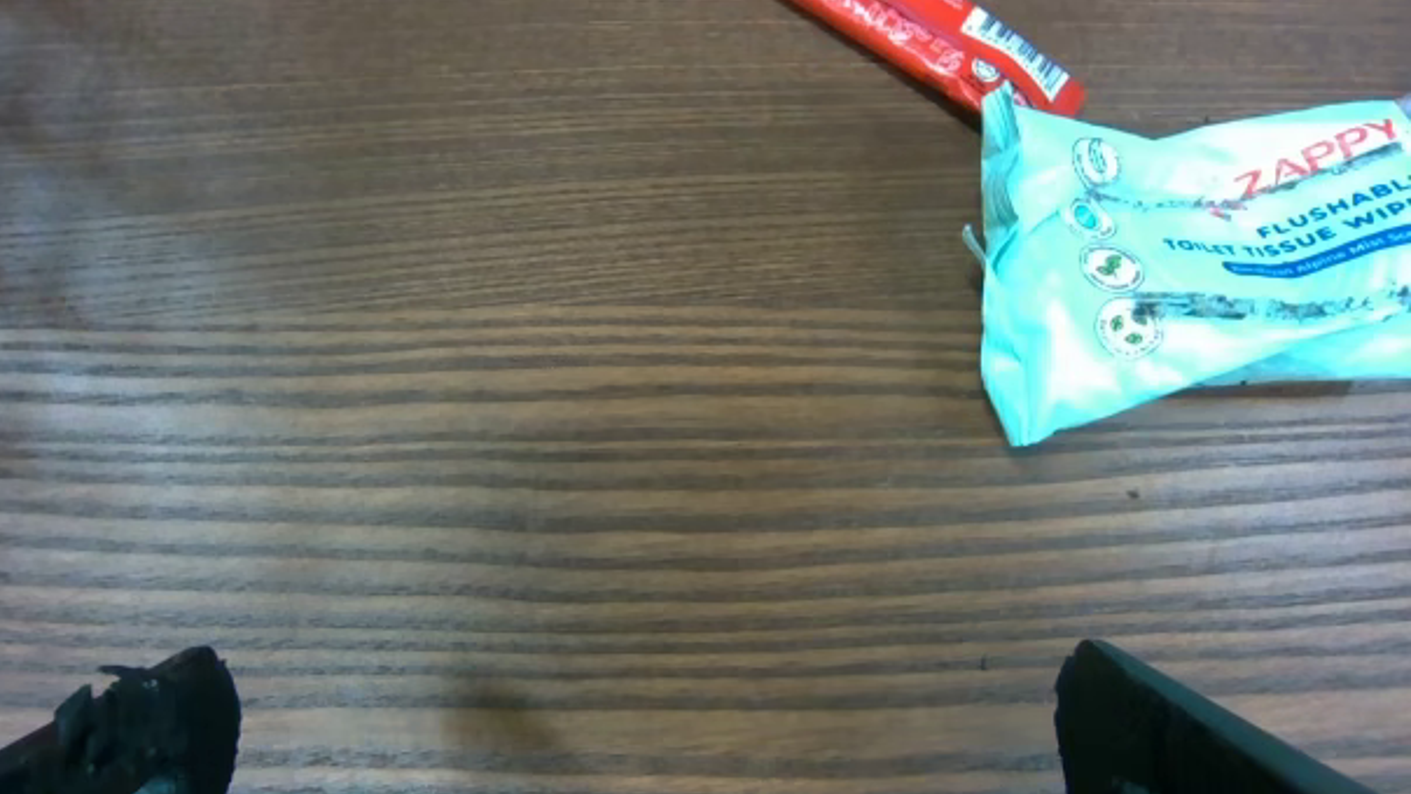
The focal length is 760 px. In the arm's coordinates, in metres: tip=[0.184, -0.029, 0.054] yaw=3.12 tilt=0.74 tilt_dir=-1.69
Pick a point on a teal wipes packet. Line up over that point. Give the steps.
Teal wipes packet: pixel (1194, 255)
Going straight down, the gripper lands at: (630, 667)
Offset right in the image ≈ 0.127 m
Offset up in the image ≈ 0.091 m
Image right, in the arm's axes = (cos(yaw), sin(yaw)) = (cos(3.12), sin(3.12)) = (-1.000, 0.022)
Image up, in the arm's axes = (-sin(yaw), cos(yaw)) = (-0.022, -1.000)
Move = offset right · image right + offset up · image up = 0.127 · (-1.000, 0.022) + 0.091 · (-0.022, -1.000) = (-0.129, -0.088) m
New position = tip + move = (0.184, -0.029) + (-0.129, -0.088) = (0.055, -0.117) m
Length of the move = √((-0.129)² + (-0.088)²) = 0.156 m
Lined up already (within 0.02 m)? 0.156 ≥ 0.02, so no
